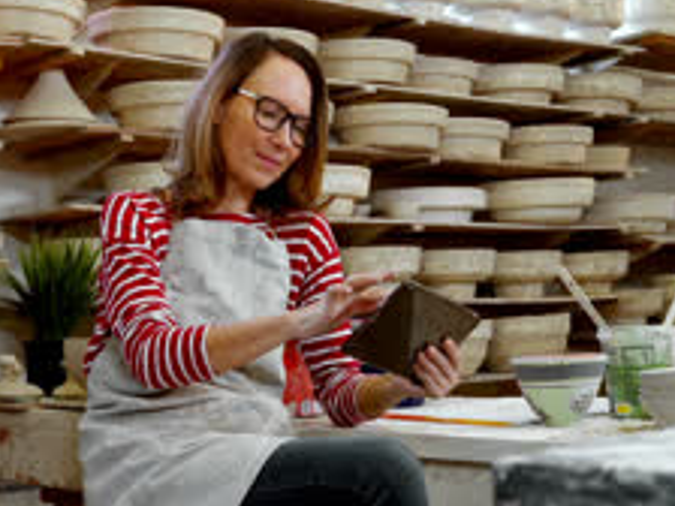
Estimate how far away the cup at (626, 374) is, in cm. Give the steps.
Endpoints: (636, 325), (636, 419)
Physical span: about 14.7 cm
Apparent span = 419 - 325 = 94 px
Focal length: about 1380 px
Distance = focal length * physical span / apparent span = 1380 * 14.7 / 94 = 215.8 cm
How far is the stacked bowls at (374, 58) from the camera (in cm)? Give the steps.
Endpoints: (319, 55), (415, 61)
Physical span: about 33.3 cm
Apparent span = sqrt((415 - 319)^2 + (61 - 55)^2) = 96 px
Distance = focal length * physical span / apparent span = 1380 * 33.3 / 96 = 478.7 cm
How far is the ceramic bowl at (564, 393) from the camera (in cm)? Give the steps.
Endpoints: (511, 366), (606, 366)
Physical span: about 14.5 cm
Apparent span = 606 - 511 = 95 px
Distance = focal length * physical span / apparent span = 1380 * 14.5 / 95 = 210.6 cm
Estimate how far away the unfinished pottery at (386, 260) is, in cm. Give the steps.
Endpoints: (343, 260), (421, 260)
Physical span: about 26.2 cm
Apparent span = 421 - 343 = 78 px
Distance = focal length * physical span / apparent span = 1380 * 26.2 / 78 = 463.5 cm
